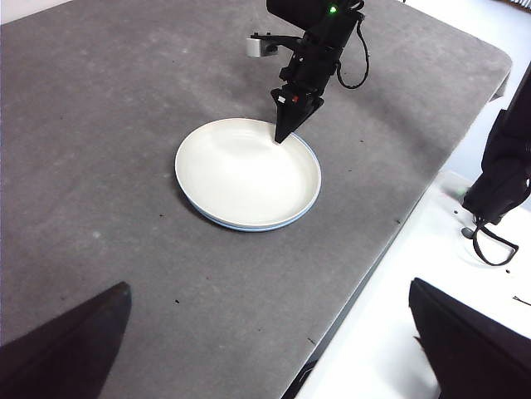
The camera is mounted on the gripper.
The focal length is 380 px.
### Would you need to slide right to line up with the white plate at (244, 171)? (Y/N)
N

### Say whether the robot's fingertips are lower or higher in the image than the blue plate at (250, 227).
lower

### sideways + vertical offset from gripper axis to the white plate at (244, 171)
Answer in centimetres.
left 4.1 / down 8.2

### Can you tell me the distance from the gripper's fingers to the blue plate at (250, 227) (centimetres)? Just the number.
36.6

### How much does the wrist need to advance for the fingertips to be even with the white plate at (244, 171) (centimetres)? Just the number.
42.3

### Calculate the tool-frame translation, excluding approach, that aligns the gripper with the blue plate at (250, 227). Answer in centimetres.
left 2.9 / down 13.3

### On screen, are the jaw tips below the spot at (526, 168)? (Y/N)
Y

